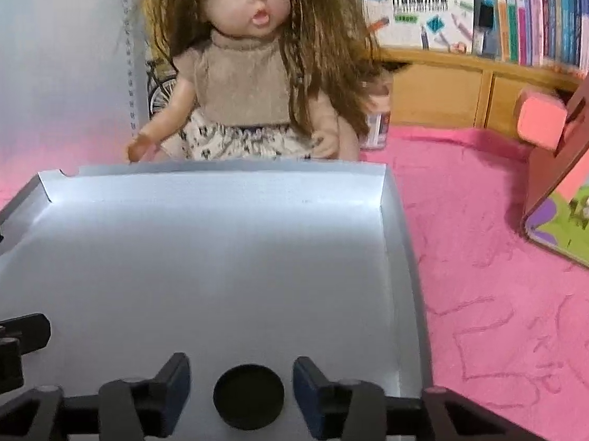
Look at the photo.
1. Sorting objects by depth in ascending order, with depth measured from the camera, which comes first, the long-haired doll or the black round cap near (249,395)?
the black round cap
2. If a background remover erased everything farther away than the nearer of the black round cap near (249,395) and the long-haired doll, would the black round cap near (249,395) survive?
yes
